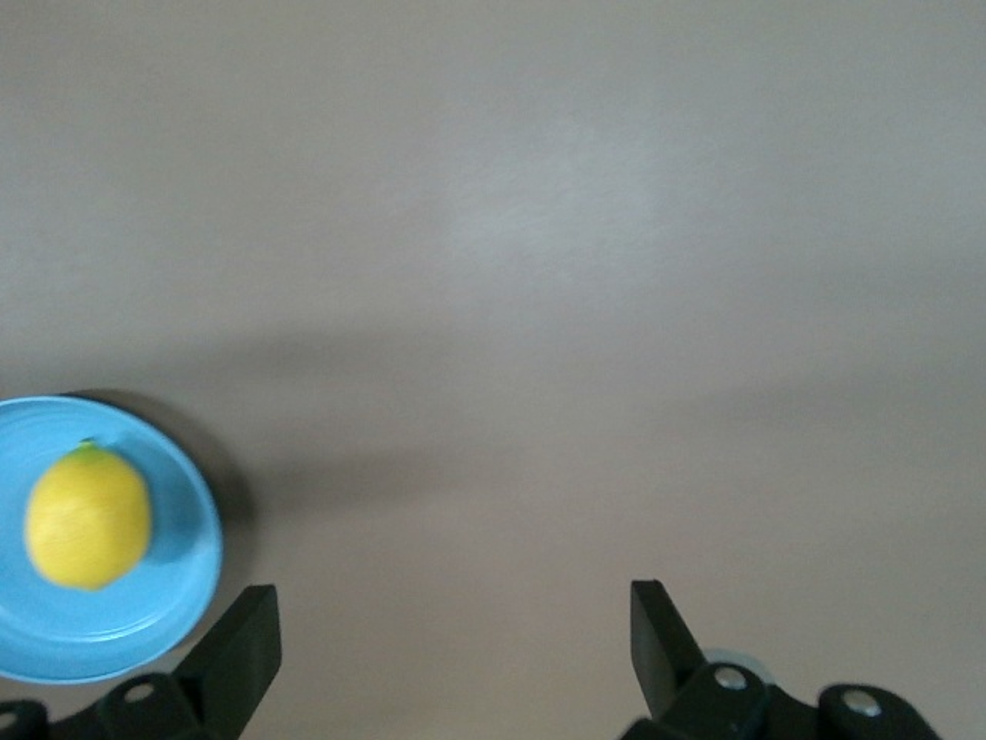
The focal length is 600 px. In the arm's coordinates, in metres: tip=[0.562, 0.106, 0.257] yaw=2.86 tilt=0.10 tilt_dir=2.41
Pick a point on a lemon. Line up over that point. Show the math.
Lemon: at (87, 524)
Where the gripper would land: (444, 399)
Offset right in the image ~ -0.210 m
Offset up in the image ~ -0.055 m
Image right, in the arm's axes = (cos(yaw), sin(yaw)) = (cos(2.86), sin(2.86)) = (-0.961, 0.278)
Image up, in the arm's axes = (-sin(yaw), cos(yaw)) = (-0.278, -0.961)
Move = offset right * image right + offset up * image up = -0.210 * (-0.961, 0.278) + (-0.055) * (-0.278, -0.961) = (0.217, -0.006) m
Goal = tip + move = (0.562, 0.106) + (0.217, -0.006) = (0.779, 0.100) m
Distance to move = sqrt(0.217**2 + (-0.006)**2) = 0.217 m
Lined up to begin with (within 0.02 m)? 0.217 >= 0.02, so no
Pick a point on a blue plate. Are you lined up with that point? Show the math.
Blue plate: at (63, 635)
Where the gripper would land: (444, 399)
Offset right in the image ~ -0.267 m
Offset up in the image ~ -0.155 m
Image right, in the arm's axes = (cos(yaw), sin(yaw)) = (cos(2.86), sin(2.86)) = (-0.961, 0.278)
Image up, in the arm's axes = (-sin(yaw), cos(yaw)) = (-0.278, -0.961)
Move = offset right * image right + offset up * image up = -0.267 * (-0.961, 0.278) + (-0.155) * (-0.278, -0.961) = (0.300, 0.075) m
Goal = tip + move = (0.562, 0.106) + (0.300, 0.075) = (0.862, 0.181) m
Distance to move = sqrt(0.300**2 + 0.075**2) = 0.309 m
Lined up (within 0.02 m)? 0.309 >= 0.02, so no
